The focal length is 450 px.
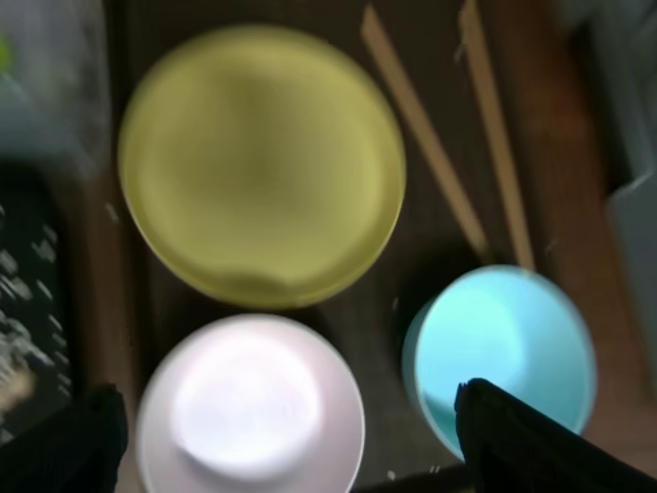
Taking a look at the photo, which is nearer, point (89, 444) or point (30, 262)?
point (89, 444)

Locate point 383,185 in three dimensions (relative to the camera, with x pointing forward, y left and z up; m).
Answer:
(0.315, -0.038, 0.042)

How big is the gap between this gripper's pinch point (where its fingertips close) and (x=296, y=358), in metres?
0.168

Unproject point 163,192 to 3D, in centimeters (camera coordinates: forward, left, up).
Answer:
(27.9, 10.7, 3.5)

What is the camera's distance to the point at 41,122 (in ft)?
0.745

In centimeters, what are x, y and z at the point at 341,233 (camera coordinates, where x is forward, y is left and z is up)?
(30.8, -0.8, 0.9)

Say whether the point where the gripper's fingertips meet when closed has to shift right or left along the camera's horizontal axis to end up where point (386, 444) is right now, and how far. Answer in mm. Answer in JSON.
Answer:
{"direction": "right", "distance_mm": 47}

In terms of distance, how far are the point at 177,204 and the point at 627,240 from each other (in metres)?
0.345

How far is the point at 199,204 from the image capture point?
11.22 inches

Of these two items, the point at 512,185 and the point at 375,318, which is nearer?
the point at 375,318

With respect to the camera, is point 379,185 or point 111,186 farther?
point 379,185

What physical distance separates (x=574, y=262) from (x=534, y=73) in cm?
16.0

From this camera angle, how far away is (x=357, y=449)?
0.243 m

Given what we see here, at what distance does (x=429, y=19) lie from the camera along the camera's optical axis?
0.364 meters

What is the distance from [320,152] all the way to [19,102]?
0.184m

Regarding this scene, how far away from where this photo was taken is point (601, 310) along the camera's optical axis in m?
0.358

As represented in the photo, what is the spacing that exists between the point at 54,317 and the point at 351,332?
7.29 inches

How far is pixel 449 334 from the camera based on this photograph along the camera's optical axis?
0.316 meters

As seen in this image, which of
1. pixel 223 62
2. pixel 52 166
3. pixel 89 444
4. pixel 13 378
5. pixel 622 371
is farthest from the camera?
pixel 622 371

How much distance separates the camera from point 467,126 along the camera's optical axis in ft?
1.164

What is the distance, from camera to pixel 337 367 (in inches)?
9.98

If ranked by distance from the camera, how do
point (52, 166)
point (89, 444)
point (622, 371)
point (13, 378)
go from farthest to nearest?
point (622, 371)
point (52, 166)
point (13, 378)
point (89, 444)

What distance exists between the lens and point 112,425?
88 millimetres

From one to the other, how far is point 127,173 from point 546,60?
351 millimetres

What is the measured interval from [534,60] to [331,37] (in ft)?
0.583

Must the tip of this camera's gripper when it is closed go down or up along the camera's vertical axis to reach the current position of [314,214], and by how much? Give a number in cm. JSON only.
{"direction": "up", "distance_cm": 5.6}

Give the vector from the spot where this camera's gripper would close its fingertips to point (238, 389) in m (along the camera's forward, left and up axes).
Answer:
(0.164, 0.044, -0.050)
